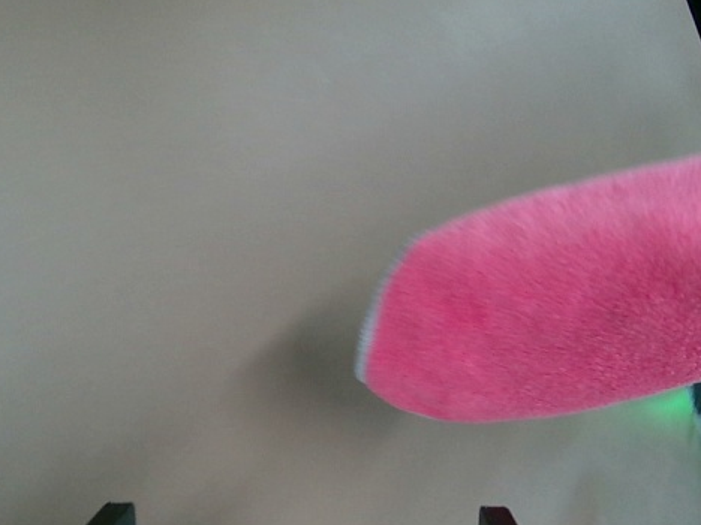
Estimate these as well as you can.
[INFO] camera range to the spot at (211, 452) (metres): 0.374
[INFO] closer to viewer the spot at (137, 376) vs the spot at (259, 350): spot at (137, 376)
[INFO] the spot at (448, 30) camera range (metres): 0.648
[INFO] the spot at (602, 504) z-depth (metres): 0.662
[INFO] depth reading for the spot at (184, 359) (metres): 0.377
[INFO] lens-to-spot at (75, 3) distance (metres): 0.382
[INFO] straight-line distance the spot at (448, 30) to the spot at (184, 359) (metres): 0.469
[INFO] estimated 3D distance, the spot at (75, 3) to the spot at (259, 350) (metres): 0.258
